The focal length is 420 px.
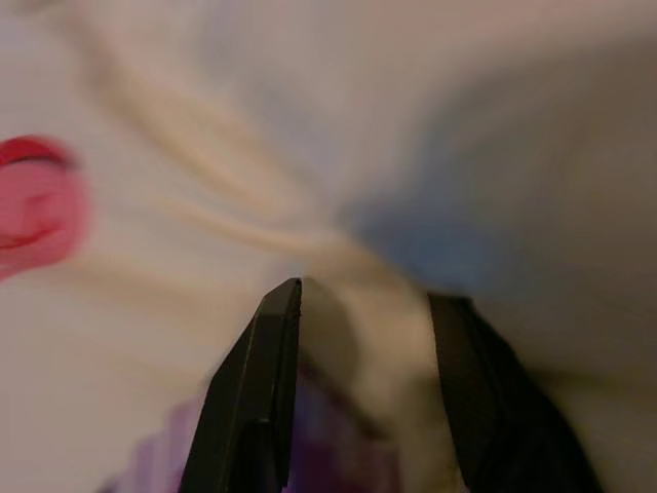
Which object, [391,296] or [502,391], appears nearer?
[502,391]

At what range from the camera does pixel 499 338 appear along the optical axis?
8.0 cm

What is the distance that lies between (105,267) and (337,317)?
70 millimetres

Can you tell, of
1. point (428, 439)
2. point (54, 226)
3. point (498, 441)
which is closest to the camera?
point (498, 441)

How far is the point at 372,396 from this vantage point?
10.1cm

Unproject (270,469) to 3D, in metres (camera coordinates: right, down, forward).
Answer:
(-0.010, 0.038, 0.070)

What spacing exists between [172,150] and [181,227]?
22mm

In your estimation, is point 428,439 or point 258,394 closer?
point 258,394

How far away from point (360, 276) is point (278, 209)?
2.8cm

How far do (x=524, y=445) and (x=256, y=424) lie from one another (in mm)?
44

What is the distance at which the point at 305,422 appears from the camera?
95mm

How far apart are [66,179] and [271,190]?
6.6cm

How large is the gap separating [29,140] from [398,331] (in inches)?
4.86

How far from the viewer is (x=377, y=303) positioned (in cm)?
10.3

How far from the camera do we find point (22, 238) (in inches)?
4.87

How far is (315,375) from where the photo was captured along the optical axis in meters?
0.100

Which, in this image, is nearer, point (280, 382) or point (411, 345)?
point (280, 382)

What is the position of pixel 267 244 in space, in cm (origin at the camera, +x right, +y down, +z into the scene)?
(-1.6, 0.1, 11.1)

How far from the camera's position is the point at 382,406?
3.95 inches

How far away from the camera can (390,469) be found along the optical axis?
0.303 feet

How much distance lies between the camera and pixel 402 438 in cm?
9.6

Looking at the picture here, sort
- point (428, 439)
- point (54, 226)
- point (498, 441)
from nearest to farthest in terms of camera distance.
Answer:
point (498, 441)
point (428, 439)
point (54, 226)

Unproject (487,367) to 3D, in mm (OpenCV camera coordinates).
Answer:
(29, 23, 76)
